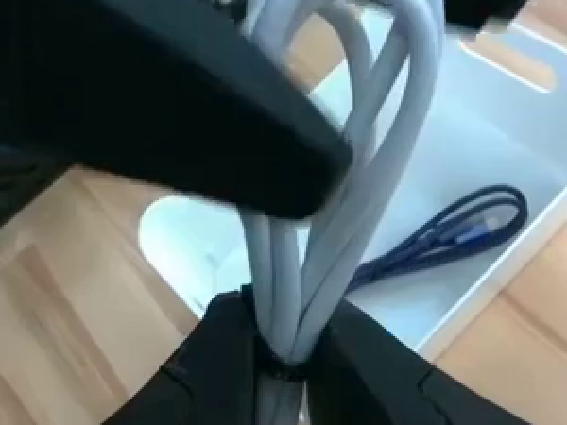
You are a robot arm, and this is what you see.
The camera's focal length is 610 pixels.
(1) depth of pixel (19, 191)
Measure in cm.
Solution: 41.8
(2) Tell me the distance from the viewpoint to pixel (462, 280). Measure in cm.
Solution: 32.4
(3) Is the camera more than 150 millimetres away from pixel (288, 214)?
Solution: no
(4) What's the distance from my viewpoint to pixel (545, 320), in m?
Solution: 0.311
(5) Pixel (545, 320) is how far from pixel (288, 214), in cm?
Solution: 27.9
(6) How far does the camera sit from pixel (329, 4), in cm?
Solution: 9.5
